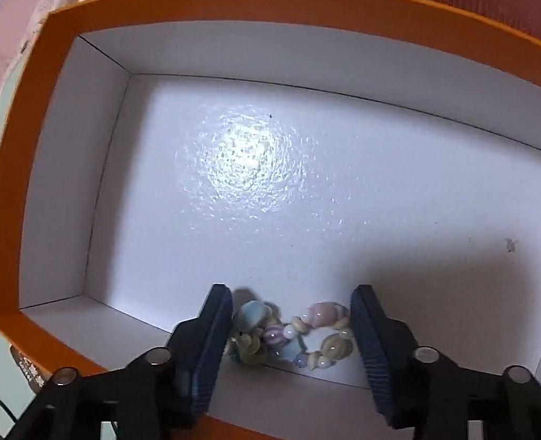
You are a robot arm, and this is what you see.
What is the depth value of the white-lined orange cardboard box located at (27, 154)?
about 10.2 cm

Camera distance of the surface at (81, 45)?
about 10.7 cm

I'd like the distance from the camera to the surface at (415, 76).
about 9.5 cm

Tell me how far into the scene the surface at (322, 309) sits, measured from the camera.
about 12.4 cm

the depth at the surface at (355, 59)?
about 9.6 cm

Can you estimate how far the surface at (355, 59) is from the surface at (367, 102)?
about 3.1 cm

